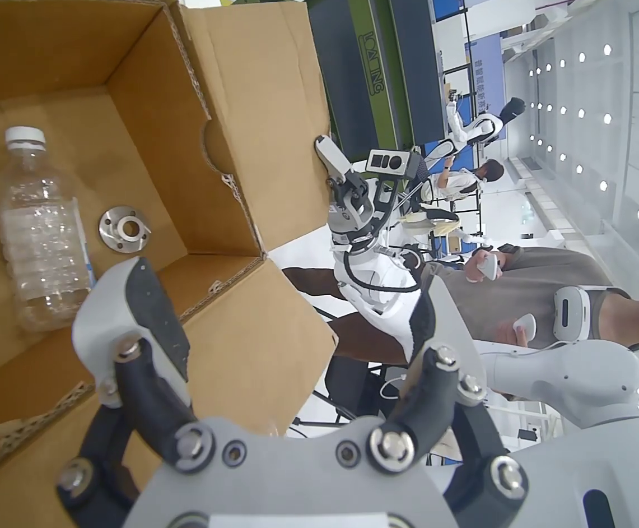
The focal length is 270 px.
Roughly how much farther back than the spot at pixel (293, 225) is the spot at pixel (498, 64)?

My estimate is 4.72 m.

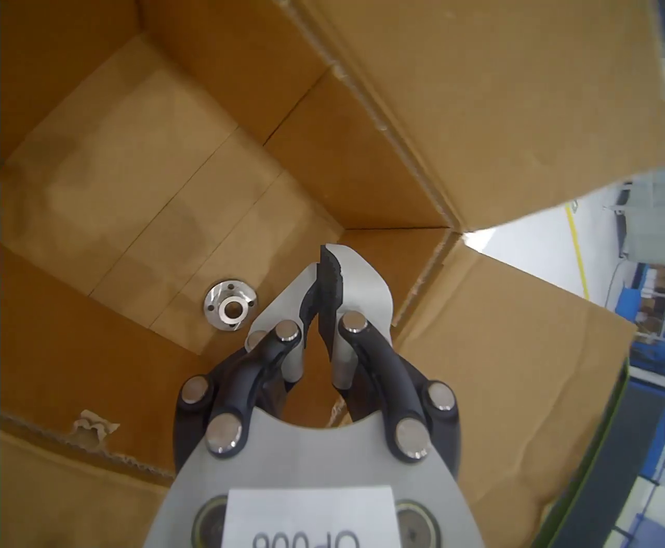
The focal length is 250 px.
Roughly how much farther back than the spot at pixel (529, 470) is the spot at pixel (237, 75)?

My estimate is 0.05 m.

